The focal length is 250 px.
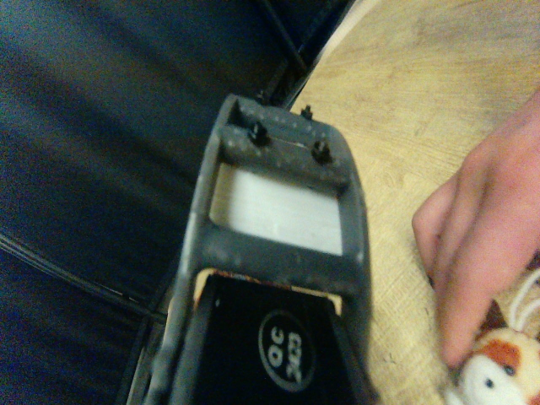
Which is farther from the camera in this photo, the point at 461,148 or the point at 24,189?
the point at 24,189

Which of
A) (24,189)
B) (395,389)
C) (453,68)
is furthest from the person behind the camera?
(24,189)

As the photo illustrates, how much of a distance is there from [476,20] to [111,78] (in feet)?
2.134

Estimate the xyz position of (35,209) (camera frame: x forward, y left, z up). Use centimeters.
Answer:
(56.3, 47.4, -6.8)

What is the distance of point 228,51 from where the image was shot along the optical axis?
24.67 inches

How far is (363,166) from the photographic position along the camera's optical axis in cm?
30.4

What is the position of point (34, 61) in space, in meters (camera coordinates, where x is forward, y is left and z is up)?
(0.499, 0.426, 0.246)

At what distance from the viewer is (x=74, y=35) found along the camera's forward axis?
0.510 m

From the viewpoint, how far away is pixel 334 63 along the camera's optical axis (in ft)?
1.821

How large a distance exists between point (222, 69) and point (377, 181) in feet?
1.685

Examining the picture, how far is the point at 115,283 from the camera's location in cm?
65.8

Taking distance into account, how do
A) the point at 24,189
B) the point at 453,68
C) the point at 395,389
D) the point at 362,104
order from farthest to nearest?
the point at 24,189 > the point at 362,104 > the point at 453,68 > the point at 395,389

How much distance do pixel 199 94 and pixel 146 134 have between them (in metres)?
0.171

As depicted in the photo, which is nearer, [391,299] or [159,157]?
[391,299]

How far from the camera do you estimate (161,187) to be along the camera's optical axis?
25.76 inches

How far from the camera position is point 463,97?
0.237 metres

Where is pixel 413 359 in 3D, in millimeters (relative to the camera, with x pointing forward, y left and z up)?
(160, -120, -126)

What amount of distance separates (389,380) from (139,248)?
0.637 meters

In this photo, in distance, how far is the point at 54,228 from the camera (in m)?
0.583

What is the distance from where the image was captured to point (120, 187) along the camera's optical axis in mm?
619

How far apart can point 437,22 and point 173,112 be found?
1.802 ft

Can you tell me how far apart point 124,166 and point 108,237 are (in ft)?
0.627
